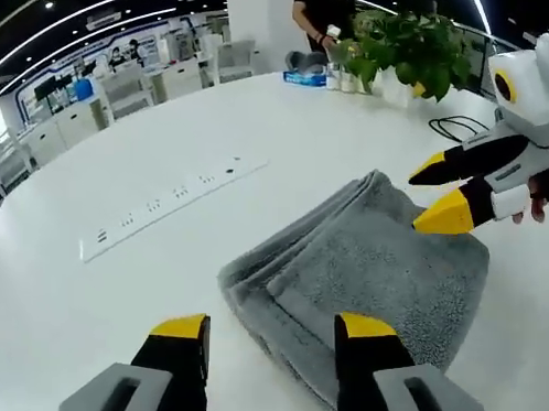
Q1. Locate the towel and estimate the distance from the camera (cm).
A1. (x=362, y=263), 16 cm

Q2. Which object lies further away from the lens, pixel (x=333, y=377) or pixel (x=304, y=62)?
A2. I think pixel (x=304, y=62).

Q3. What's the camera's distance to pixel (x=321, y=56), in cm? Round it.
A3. Looks like 62 cm.

